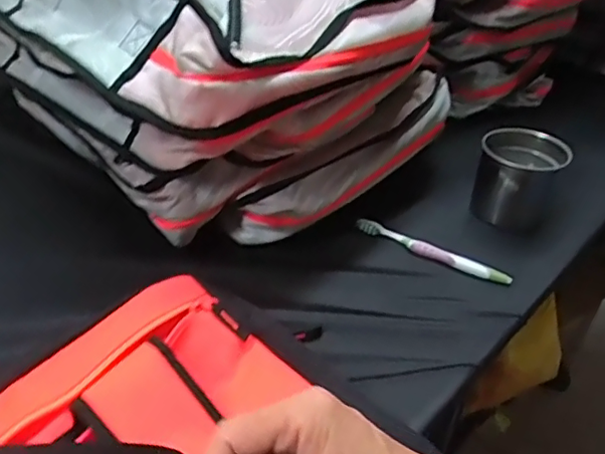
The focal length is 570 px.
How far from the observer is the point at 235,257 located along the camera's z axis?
2.123 ft

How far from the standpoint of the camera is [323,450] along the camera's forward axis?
26.1cm

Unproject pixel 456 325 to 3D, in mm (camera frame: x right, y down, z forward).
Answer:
(155, 99, 571)

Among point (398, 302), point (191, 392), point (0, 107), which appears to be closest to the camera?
point (191, 392)

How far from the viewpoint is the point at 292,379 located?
1.552 ft

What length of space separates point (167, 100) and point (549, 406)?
3.671 feet

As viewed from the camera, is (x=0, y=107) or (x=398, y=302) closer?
(x=398, y=302)

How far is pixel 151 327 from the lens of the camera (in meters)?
0.481

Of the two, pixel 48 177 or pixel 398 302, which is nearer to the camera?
pixel 398 302

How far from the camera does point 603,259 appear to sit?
3.705 feet

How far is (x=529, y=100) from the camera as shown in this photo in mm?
1026

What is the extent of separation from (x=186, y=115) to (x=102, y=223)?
0.240m

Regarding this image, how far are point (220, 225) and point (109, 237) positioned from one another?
128mm

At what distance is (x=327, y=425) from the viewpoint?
0.265m

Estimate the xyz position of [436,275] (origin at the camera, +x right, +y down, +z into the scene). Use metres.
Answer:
(0.150, 0.055, 0.636)

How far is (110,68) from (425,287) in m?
0.393

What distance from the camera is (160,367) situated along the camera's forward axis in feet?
1.427

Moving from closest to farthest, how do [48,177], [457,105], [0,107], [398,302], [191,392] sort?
[191,392], [398,302], [48,177], [0,107], [457,105]

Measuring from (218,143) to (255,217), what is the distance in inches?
4.10

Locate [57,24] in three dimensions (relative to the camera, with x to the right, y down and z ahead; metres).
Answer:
(-0.277, -0.230, 0.645)

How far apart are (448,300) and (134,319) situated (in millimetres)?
318

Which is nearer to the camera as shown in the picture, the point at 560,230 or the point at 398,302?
the point at 398,302

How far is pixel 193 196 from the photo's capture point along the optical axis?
0.577 m
